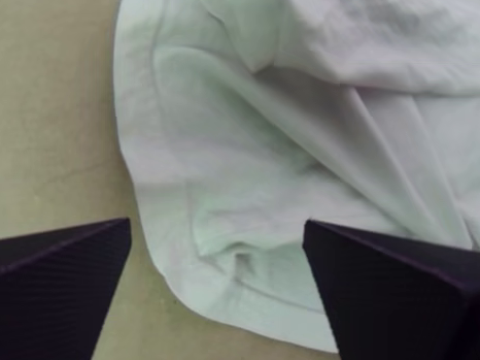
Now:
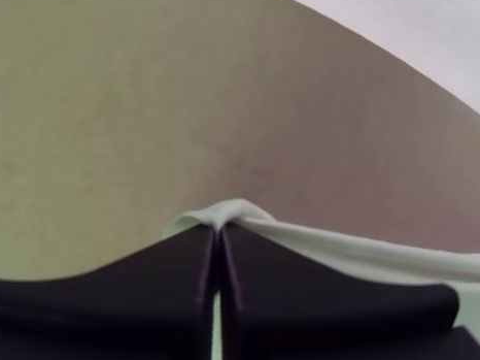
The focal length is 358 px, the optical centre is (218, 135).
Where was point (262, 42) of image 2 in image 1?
out of view
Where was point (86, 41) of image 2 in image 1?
out of view
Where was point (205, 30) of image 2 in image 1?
out of view
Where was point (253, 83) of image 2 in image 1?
out of view
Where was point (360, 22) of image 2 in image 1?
out of view
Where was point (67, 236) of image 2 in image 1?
out of view
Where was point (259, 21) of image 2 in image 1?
out of view
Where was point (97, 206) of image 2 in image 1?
out of view
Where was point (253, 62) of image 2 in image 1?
out of view
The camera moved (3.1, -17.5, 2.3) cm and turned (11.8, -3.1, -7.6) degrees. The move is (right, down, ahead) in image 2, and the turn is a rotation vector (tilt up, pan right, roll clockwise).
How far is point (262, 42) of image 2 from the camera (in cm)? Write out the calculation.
Match in image 1: out of view, so can't triangulate
Depth by eye ≈ 24.3 cm
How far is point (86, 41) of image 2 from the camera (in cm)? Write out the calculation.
Match in image 1: out of view, so can't triangulate
Depth by eye ≈ 20.6 cm
